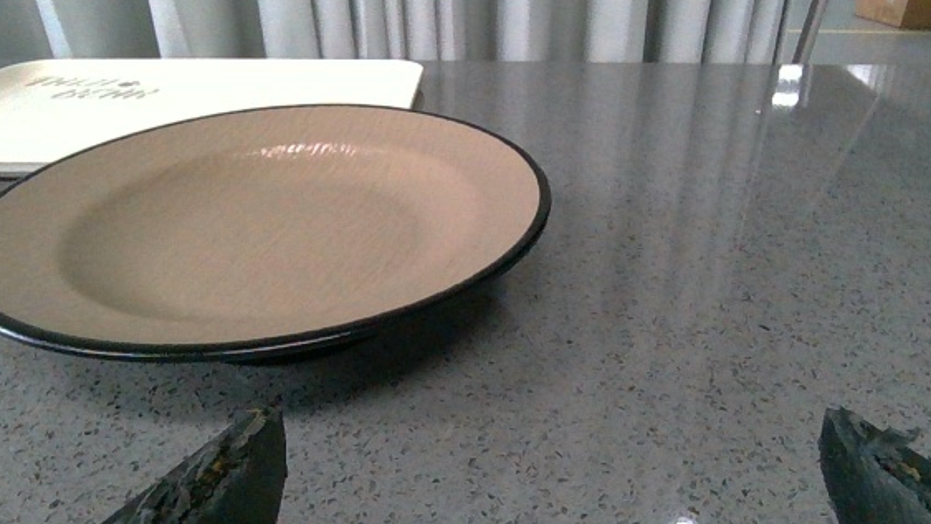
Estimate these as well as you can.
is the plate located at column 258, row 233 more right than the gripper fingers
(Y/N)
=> N
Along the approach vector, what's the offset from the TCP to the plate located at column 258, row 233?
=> 0.191m
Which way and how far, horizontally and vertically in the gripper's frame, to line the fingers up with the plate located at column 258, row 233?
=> 0.110m to the left, 0.061m down
